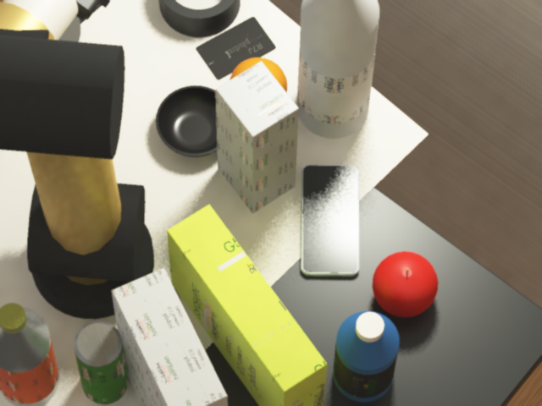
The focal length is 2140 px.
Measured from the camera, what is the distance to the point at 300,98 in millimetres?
2547

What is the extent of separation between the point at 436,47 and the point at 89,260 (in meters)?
0.80

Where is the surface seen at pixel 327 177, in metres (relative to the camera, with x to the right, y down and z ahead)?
(0.067, -0.031, 2.552)

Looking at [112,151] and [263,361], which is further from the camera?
[263,361]

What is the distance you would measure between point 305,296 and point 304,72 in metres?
0.26

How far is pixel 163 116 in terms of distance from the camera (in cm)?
257.2

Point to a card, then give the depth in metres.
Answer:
(235,47), 2.632 metres

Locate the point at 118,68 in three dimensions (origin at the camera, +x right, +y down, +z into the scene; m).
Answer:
(-0.145, -0.128, 2.046)

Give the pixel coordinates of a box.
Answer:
(257, 136)

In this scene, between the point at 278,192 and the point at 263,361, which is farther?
the point at 278,192

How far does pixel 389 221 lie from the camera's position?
2.54m

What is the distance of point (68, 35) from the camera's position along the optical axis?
2.63m

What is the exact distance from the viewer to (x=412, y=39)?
301.6 centimetres

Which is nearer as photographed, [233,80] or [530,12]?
[233,80]

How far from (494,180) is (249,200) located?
75.7cm

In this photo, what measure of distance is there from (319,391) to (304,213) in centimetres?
25.8

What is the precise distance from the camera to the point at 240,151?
2430 millimetres

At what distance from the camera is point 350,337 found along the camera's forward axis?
234.2cm

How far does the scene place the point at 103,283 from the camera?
8.081ft
